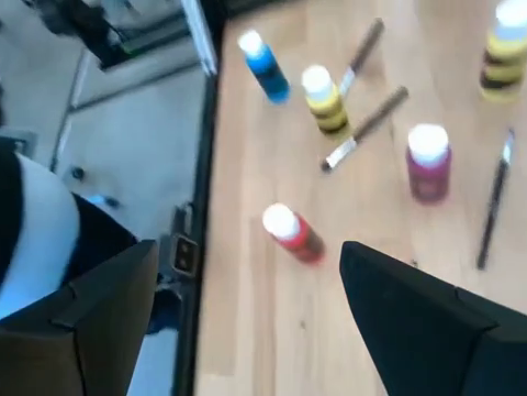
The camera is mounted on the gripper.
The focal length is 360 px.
Query: Which direction, right or left, gets the pink bottle located at <429, 154> over to the red bottle located at <284, 224>?
Result: left
Query: To put the pink bottle located at <429, 154> at the red bottle located at <284, 224>, which way in the frame must it move? Answer with up or down.
Result: down
